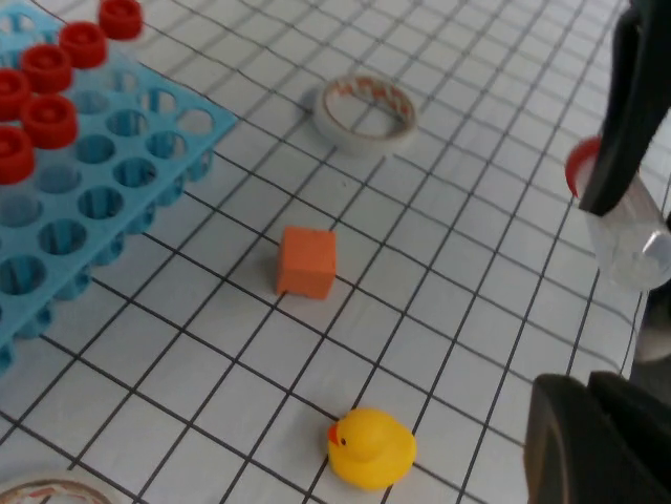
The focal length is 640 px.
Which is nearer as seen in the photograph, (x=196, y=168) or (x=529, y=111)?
(x=196, y=168)

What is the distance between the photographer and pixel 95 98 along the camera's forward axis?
16.80 inches

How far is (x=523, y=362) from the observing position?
44.6 centimetres

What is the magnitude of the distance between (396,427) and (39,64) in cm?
30.5

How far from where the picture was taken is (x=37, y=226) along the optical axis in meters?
0.367

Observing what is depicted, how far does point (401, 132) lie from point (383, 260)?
0.452ft

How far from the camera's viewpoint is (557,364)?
45.0 cm

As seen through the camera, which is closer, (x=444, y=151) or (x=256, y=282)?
(x=256, y=282)

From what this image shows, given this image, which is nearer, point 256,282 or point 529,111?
point 256,282

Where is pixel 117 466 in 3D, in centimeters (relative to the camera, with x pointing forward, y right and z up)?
(35.4, -12.1, -11.5)

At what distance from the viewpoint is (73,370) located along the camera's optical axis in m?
0.384

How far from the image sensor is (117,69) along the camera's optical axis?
1.426 feet

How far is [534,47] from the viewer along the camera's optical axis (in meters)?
0.723

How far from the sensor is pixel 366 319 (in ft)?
1.453

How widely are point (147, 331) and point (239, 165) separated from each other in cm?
16.6

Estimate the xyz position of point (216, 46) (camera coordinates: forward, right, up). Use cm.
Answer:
(60.6, -11.5, 20.0)

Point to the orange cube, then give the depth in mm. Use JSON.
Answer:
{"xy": [306, 264], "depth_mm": 414}

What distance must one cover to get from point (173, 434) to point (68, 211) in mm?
144
